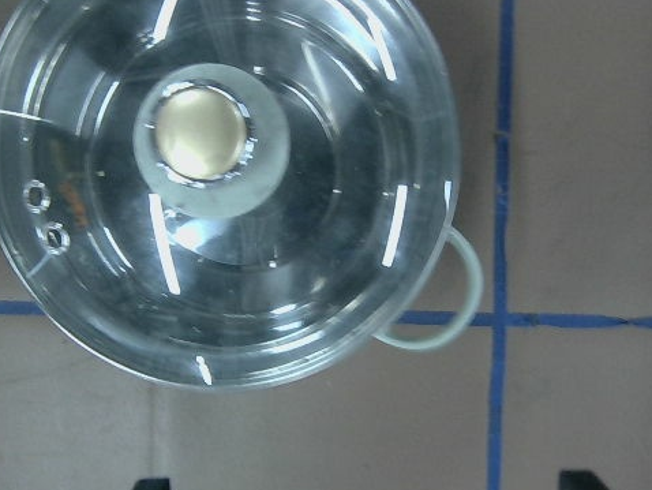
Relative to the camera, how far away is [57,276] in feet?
1.096

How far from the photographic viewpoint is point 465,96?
17.73 inches

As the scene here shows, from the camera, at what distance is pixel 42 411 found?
1.490 feet

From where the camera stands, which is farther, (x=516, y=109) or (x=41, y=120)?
(x=516, y=109)

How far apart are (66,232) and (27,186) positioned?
0.032m

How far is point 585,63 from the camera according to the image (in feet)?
1.477

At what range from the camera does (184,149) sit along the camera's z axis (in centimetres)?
26.1

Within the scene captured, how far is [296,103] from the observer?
41.6cm

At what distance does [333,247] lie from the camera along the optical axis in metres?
0.404

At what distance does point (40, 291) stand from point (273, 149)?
151mm

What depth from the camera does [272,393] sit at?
1.495ft

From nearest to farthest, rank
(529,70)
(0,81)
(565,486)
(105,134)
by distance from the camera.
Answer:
(565,486), (0,81), (105,134), (529,70)

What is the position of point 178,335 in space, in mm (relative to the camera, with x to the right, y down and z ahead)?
(-82, 50, 346)

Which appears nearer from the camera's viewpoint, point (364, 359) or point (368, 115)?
point (368, 115)

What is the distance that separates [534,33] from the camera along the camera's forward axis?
449 millimetres

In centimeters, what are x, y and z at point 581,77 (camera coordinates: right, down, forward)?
(18.1, -11.9, 45.0)

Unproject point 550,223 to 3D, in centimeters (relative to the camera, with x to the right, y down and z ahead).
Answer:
(16.1, -1.6, 45.3)

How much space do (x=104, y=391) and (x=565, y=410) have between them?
33.5 cm

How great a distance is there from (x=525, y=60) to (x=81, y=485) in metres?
0.443

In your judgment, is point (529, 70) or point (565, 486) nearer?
point (565, 486)

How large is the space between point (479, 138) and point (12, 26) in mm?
301

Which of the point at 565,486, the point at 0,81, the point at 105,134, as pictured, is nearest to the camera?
the point at 565,486
